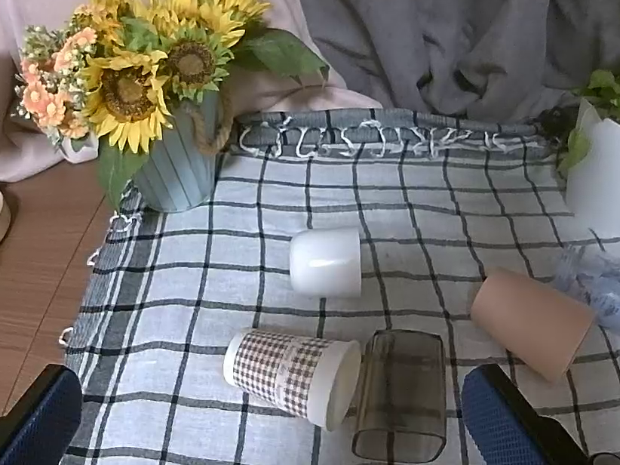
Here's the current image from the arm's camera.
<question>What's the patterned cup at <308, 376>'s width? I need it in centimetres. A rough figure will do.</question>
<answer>6 cm</answer>
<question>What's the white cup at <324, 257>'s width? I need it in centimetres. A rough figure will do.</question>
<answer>6 cm</answer>
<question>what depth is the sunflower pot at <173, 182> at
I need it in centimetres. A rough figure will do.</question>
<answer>54 cm</answer>
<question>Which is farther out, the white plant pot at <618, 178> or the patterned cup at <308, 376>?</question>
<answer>the white plant pot</answer>
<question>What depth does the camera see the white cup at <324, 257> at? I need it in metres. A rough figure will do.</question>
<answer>0.42 m</answer>
